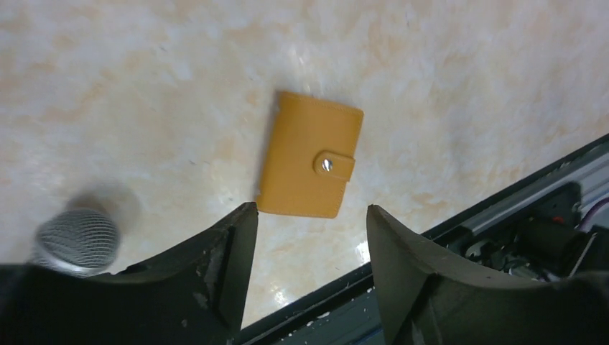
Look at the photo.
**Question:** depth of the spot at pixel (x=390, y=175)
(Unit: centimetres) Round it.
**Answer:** about 32cm

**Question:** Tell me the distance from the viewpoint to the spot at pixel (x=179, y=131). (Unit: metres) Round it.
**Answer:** about 0.24m

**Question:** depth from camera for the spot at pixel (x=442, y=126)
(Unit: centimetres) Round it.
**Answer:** about 32cm

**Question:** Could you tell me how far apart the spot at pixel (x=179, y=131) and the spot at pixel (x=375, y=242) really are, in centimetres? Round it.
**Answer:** about 18cm

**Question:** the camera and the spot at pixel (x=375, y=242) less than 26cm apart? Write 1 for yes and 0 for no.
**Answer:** 1

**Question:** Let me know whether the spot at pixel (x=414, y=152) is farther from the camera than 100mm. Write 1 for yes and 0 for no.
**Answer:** 1

